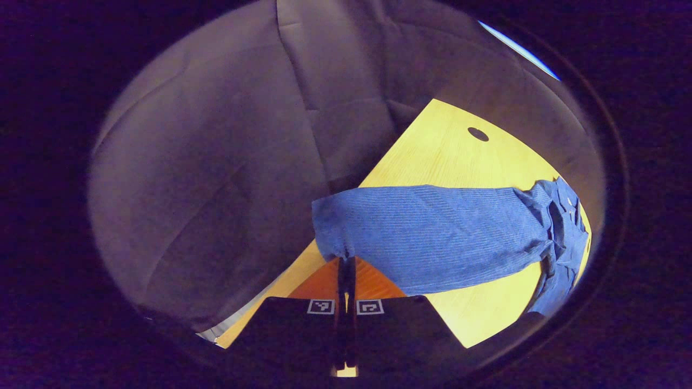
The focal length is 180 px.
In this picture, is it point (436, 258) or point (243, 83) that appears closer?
point (436, 258)

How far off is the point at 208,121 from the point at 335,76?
0.327 m

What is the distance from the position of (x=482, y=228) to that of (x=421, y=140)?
0.187m

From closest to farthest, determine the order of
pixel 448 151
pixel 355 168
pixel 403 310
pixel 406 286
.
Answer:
pixel 403 310
pixel 406 286
pixel 448 151
pixel 355 168

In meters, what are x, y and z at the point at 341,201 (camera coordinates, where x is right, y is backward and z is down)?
(-0.005, -0.205, 0.003)

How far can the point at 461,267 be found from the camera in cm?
14.1

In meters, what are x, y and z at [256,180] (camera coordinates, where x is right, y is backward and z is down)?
(-0.223, -0.391, -0.051)

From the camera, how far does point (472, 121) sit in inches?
11.81

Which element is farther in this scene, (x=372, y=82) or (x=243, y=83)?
(x=372, y=82)

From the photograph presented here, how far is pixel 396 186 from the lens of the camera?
0.210m

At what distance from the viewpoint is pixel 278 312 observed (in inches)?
2.45

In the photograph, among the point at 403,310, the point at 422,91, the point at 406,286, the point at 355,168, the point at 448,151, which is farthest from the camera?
the point at 355,168

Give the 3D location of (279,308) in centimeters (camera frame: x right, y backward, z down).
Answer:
(-3.3, -6.6, 6.2)

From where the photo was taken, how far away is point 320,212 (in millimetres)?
199

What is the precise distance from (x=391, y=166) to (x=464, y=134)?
206mm

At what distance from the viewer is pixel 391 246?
16.7cm

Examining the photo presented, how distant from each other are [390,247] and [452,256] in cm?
7.3

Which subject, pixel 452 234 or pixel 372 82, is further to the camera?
pixel 372 82

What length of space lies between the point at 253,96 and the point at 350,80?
0.252 m

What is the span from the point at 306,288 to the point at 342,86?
0.489 m

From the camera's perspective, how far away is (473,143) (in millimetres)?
254

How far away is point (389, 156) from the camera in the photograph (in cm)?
24.1

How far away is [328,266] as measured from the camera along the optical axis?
12.5 centimetres
